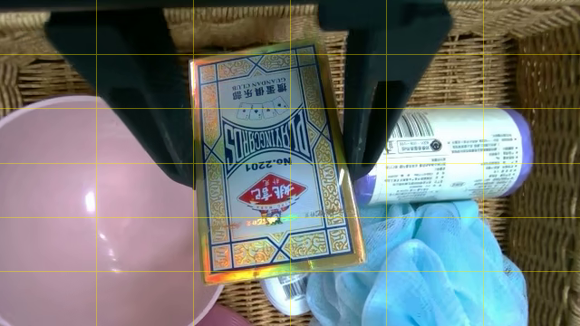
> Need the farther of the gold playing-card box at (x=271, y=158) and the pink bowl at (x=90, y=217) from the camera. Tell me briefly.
The pink bowl, by depth.
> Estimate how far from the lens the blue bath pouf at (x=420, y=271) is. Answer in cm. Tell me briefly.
Its depth is about 15.1 cm.
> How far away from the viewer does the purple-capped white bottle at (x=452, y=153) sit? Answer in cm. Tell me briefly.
I'd say 17.9 cm.
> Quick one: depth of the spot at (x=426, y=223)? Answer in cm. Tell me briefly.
Roughly 16.7 cm from the viewpoint.
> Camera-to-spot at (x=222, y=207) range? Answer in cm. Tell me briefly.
Roughly 10.8 cm.
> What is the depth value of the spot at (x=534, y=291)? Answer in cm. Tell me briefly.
Depth: 23.1 cm.
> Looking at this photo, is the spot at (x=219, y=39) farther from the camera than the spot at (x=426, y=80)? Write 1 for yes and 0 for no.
0
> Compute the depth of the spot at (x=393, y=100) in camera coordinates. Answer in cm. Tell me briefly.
It's about 8.4 cm away.
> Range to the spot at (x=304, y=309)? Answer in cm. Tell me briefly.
21.9 cm or so.
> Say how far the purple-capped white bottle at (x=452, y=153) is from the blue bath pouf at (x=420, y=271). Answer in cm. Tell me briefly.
About 7.5 cm apart.
